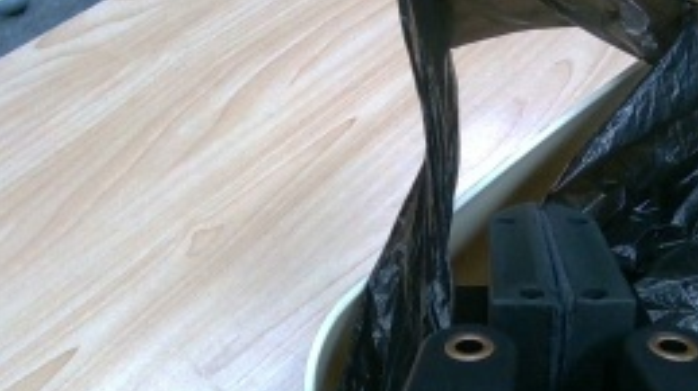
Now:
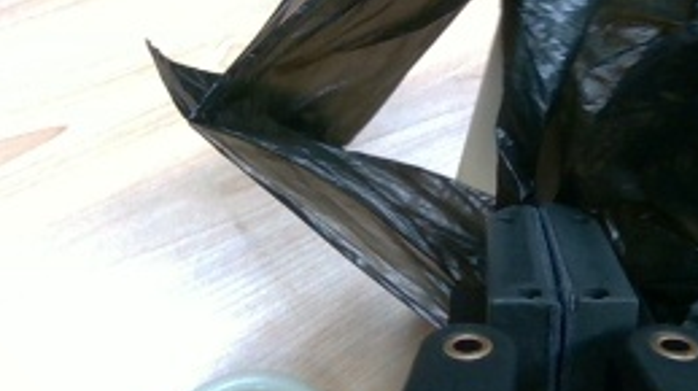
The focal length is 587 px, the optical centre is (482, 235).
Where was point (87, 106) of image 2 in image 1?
[90, 324]
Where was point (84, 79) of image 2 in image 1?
[84, 300]
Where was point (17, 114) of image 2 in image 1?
[38, 347]
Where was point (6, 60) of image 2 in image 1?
[23, 301]
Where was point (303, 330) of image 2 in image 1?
out of view
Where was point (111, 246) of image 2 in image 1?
out of view
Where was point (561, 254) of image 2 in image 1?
on the gripper
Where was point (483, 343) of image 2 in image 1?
on the gripper
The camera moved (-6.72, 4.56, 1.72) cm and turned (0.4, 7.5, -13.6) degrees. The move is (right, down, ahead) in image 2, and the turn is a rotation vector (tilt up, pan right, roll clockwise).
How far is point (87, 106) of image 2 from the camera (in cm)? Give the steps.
In image 1: (90, 324)
Lens distortion: small
Without the rotation = (90, 324) rotated by (-0.4, -7.5, 13.6) degrees = (-44, 223)
Shift in x = -44 - 87 = -131 px
Pixels from centre = -44 - 482 = -526 px
Depth = (focal length * move right - pixels from centre * move ahead) / shift = (587 * (-6.72) - (-526) * 1.72) / (-131) = (-3944.64 - (-904.72)) / (-131) = -3039.92 / (-131) = 23.2 cm
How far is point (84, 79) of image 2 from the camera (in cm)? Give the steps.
In image 1: (84, 300)
Lens distortion: small
Without the rotation = (84, 300) rotated by (-0.4, -7.5, 13.6) degrees = (-45, 196)
Shift in x = -45 - 84 = -129 px
Pixels from centre = -45 - 482 = -527 px
Depth = (focal length * move right - pixels from centre * move ahead) / shift = (587 * (-6.72) - (-527) * 1.72) / (-129) = (-3944.64 - (-906.44)) / (-129) = -3038.2 / (-129) = 23.6 cm
